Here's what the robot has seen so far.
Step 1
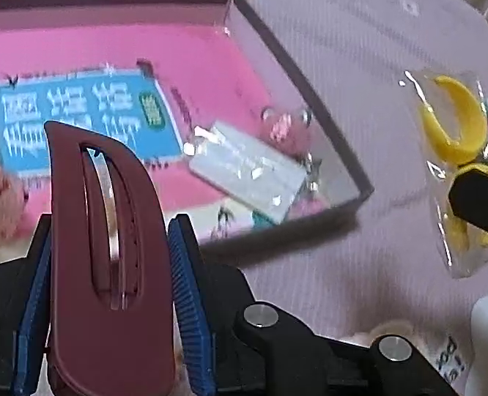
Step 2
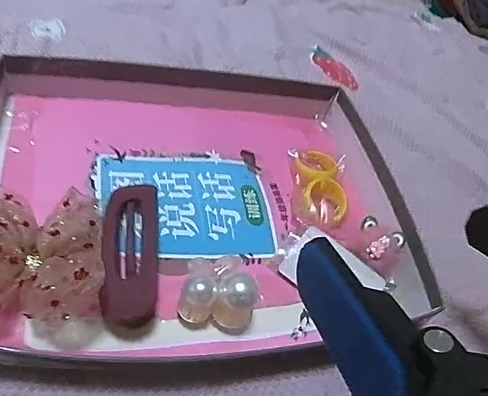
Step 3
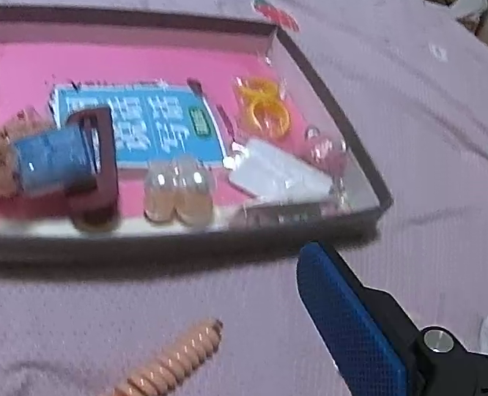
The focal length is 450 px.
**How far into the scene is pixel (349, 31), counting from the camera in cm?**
54.6 centimetres.

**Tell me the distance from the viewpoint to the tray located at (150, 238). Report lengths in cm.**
23.6 centimetres.

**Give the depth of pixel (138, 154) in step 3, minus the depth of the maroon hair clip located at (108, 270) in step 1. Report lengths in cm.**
20.6 centimetres.

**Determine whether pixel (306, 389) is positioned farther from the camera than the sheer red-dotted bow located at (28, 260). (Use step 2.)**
Yep.

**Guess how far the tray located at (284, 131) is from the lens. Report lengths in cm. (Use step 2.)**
40.2 centimetres.

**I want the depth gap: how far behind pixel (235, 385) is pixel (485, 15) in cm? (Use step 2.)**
113.8 centimetres.

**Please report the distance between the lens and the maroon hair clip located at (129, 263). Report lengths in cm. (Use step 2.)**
24.6 centimetres.

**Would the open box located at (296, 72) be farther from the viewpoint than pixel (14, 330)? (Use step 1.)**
Yep.

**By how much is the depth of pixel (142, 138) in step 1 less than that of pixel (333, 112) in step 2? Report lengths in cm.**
13.1 centimetres.

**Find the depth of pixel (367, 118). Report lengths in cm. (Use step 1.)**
38.6 centimetres.

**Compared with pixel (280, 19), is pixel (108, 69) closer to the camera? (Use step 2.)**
Yep.

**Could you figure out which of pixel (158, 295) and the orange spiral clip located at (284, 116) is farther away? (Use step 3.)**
The orange spiral clip located at (284, 116).

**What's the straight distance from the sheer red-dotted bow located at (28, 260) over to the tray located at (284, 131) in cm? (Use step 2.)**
25.3 centimetres.

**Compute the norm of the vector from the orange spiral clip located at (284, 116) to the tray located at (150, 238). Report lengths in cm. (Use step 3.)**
18.3 centimetres.

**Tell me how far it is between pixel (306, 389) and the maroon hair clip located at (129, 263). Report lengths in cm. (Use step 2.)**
13.4 centimetres.

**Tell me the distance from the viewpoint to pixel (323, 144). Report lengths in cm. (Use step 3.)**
34.1 centimetres.

